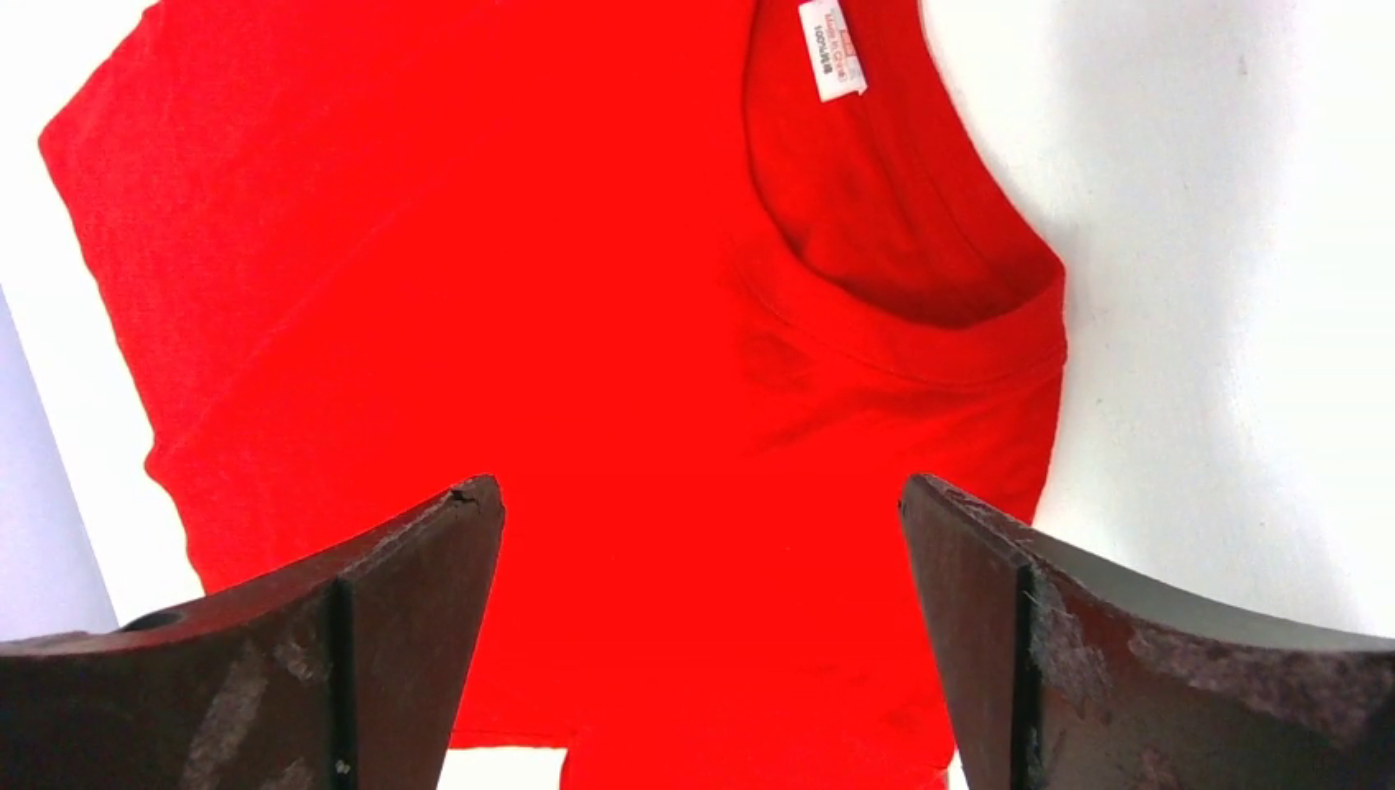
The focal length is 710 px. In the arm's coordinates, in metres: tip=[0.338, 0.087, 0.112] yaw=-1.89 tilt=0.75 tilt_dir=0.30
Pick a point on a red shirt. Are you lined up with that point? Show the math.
Red shirt: at (543, 297)
Spot straight below the gripper: (858, 376)
Error right in the picture ~ -0.138 m
Error up in the picture ~ 0.019 m
Picture right, in the arm's axes = (cos(yaw), sin(yaw)) = (cos(-1.89), sin(-1.89)) = (-0.314, -0.949)
Picture up, in the arm's axes = (-sin(yaw), cos(yaw)) = (0.949, -0.314)
Move = error right * picture right + error up * picture up = -0.138 * (-0.314, -0.949) + 0.019 * (0.949, -0.314) = (0.061, 0.125) m
New position = tip + move = (0.338, 0.087) + (0.061, 0.125) = (0.399, 0.212) m
Length of the move = sqrt(0.061**2 + 0.125**2) = 0.139 m
Lined up (within 0.02 m)? 0.139 >= 0.02, so no
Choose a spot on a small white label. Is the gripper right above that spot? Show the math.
Small white label: at (831, 46)
Spot straight below the gripper: (858, 376)
Error right in the picture ~ -0.011 m
Error up in the picture ~ 0.102 m
Picture right, in the arm's axes = (cos(yaw), sin(yaw)) = (cos(-1.89), sin(-1.89)) = (-0.314, -0.949)
Picture up, in the arm's axes = (-sin(yaw), cos(yaw)) = (0.949, -0.314)
Move = error right * picture right + error up * picture up = -0.011 * (-0.314, -0.949) + 0.102 * (0.949, -0.314) = (0.100, -0.022) m
New position = tip + move = (0.338, 0.087) + (0.100, -0.022) = (0.438, 0.065) m
Length of the move = sqrt(0.100**2 + (-0.022)**2) = 0.102 m
Lined up (within 0.02 m)? 0.102 >= 0.02, so no
